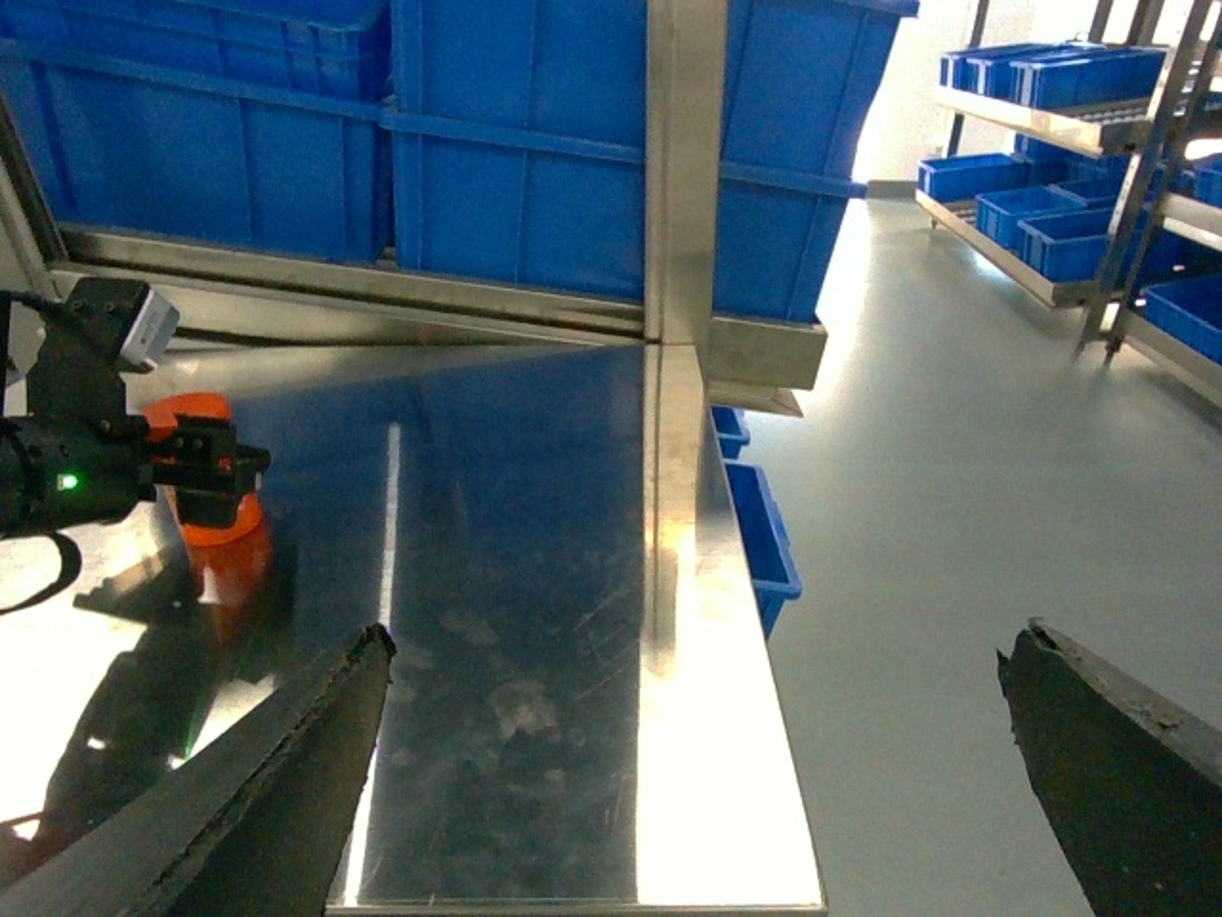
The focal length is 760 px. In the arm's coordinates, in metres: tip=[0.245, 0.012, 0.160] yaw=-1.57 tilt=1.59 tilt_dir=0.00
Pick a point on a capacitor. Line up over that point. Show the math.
Capacitor: pixel (228, 533)
Spot straight below the gripper: below the picture
Gap right in the picture ≈ -0.257 m
Gap up in the picture ≈ 0.307 m
Picture right, in the arm's axes = (cos(yaw), sin(yaw)) = (cos(-1.57), sin(-1.57)) = (0.001, -1.000)
Picture up, in the arm's axes = (-sin(yaw), cos(yaw)) = (1.000, 0.001)
Move = gap right × picture right + gap up × picture up = -0.257 × (0.001, -1.000) + 0.307 × (1.000, 0.001) = (0.307, 0.257) m
Target = tip + move = (0.245, 0.012) + (0.307, 0.257) = (0.552, 0.269) m
Length of the move = √(0.307² + 0.257²) = 0.400 m
Lined up to begin with (within 0.02 m)? 0.400 ≥ 0.02, so no
